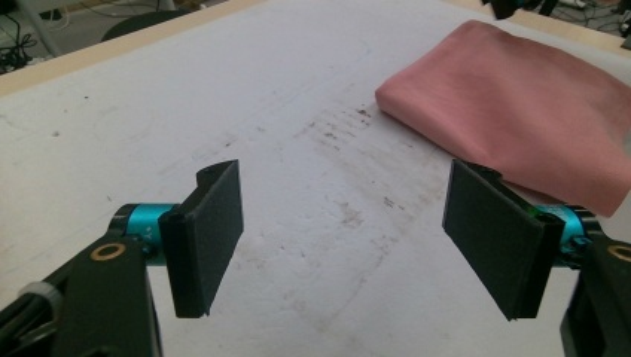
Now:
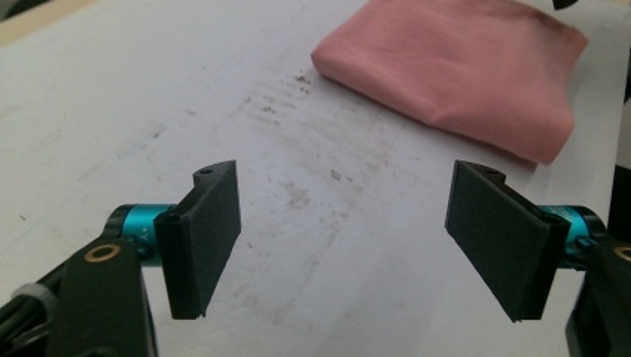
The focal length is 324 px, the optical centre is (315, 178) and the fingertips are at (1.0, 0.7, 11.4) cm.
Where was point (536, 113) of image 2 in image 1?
[594, 166]
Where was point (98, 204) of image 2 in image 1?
[172, 196]
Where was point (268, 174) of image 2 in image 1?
[325, 192]
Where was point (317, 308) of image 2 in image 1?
[361, 323]
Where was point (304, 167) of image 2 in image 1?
[359, 190]
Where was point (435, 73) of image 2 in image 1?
[491, 122]
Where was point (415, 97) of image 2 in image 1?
[470, 142]
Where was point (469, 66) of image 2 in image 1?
[526, 118]
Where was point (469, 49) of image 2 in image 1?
[527, 103]
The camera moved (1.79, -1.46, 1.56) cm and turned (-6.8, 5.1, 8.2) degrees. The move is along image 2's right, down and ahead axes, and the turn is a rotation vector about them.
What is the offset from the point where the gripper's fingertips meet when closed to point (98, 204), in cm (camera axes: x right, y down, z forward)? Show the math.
Same point in image 1: (172, 196)
Lens distortion: small
Corrected for the turn = (172, 196) rotated by (6.8, -5.1, -8.2) degrees = (138, 181)
Parallax in x = 138 − 98 = 40 px
Pixels from centre = 138 − 315 = -177 px
Depth = (focal length × move right − pixels from centre × move ahead) ÷ parallax = (324 × 1.79 − (-177) × 1.56) ÷ 40 = (579.96 − (-276.12)) ÷ 40 = 856.08 ÷ 40 = 21.4 cm
Right of the camera ≈ -14.5 cm
Down from the camera ≈ 1.7 cm
From the fingertips = (right, down, depth) − fingertips = (-14.5, 1.7, 21.4) − (1.0, 0.7, 11.4) = (-15.5, 1.0, 10.0) cm
Between the fingers? no
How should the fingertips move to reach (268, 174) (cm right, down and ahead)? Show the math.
Same point in image 1: (325, 192)
Lens distortion: small
Corrected for the turn = (325, 192) rotated by (6.8, -5.1, -8.2) degrees = (295, 154)
Parallax in x = 295 − 268 = 27 px
Pixels from centre = 295 − 315 = -20 px
Depth = (focal length × move right − pixels from centre × move ahead) ÷ parallax = (324 × 1.79 − (-20) × 1.56) ÷ 27 = (579.96 − (-31.2)) ÷ 27 = 611.16 ÷ 27 = 22.6 cm
Right of the camera = (x − centre x) × depth ÷ focal length = (268 − 315) × 22.6 ÷ 324 = -3.3 cm
Down from the camera = (y − centre y) × depth ÷ focal length = (174 − 178) × 22.6 ÷ 324 = -0.3 cm
From the fingertips = (right, down, depth) − fingertips = (-3.3, -0.3, 22.6) − (1.0, 0.7, 11.4) = (-4.3, -1.0, 11.2) cm
Between the fingers? no
